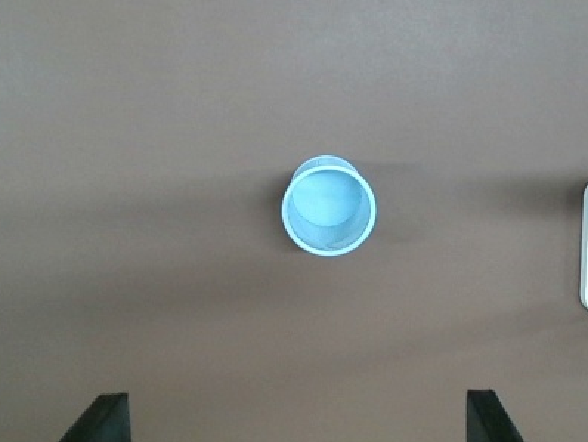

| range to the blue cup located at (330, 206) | 25 inches |
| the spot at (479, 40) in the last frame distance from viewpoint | 24 inches |
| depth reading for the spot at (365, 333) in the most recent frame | 27 inches |
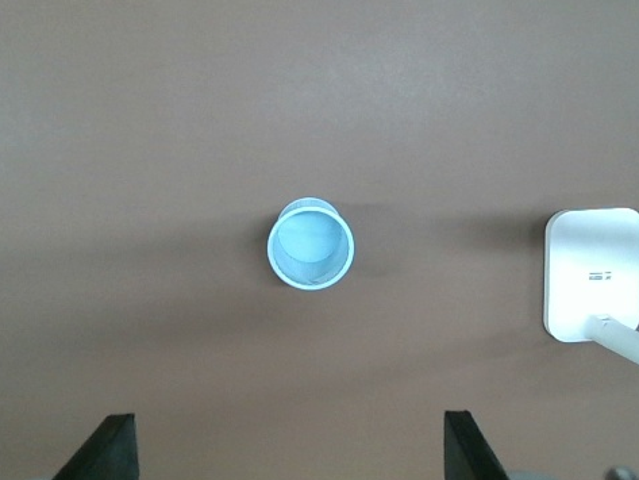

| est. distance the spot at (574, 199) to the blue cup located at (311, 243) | 13 inches |
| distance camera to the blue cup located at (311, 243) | 25 inches |
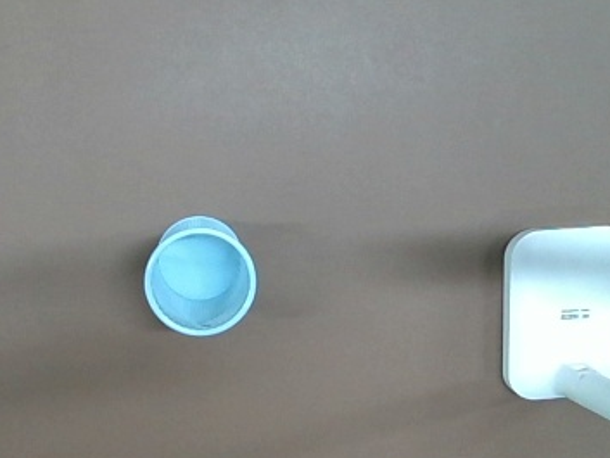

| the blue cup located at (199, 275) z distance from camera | 24 inches |
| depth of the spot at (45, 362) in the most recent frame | 24 inches |
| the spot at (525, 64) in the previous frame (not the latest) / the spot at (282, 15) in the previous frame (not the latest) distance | 12 inches |
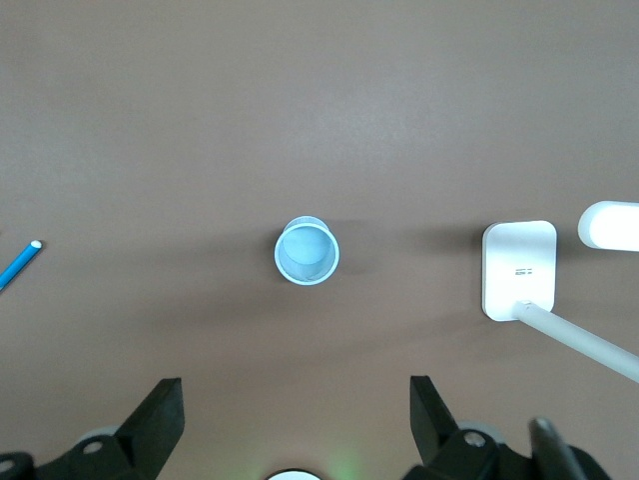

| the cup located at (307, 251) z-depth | 25 inches |
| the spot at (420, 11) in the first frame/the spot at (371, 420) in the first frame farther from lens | The spot at (371, 420) in the first frame |
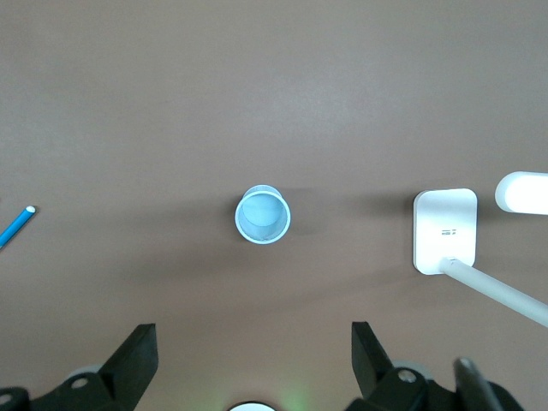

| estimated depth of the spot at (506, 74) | 24 inches |
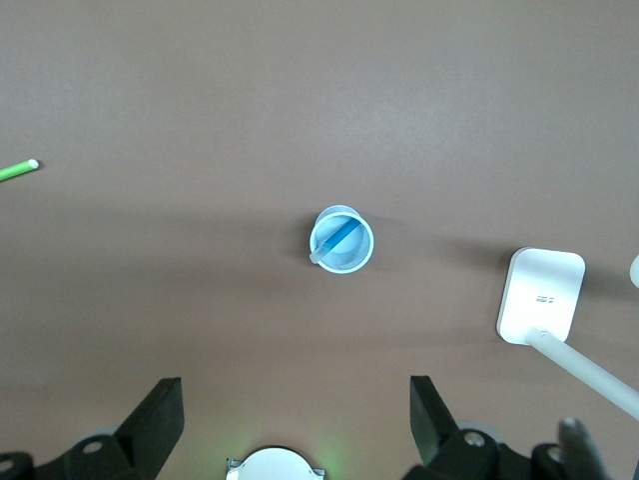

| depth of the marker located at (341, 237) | 24 inches |
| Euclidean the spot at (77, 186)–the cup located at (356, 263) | 19 inches |
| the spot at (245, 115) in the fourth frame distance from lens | 24 inches |
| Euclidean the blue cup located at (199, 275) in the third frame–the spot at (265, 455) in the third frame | 8 inches |
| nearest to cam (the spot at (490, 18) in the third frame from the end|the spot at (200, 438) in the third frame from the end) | The spot at (490, 18) in the third frame from the end |
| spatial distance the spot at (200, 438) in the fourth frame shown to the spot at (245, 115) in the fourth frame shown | 22 inches |
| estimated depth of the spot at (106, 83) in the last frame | 24 inches |
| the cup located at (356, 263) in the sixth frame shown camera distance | 22 inches |
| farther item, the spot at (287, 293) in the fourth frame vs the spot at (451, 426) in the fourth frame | The spot at (287, 293) in the fourth frame |
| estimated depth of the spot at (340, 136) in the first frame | 25 inches |
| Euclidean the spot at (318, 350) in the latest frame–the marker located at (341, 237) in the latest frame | 8 inches |
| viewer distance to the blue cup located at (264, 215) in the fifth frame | 25 inches |
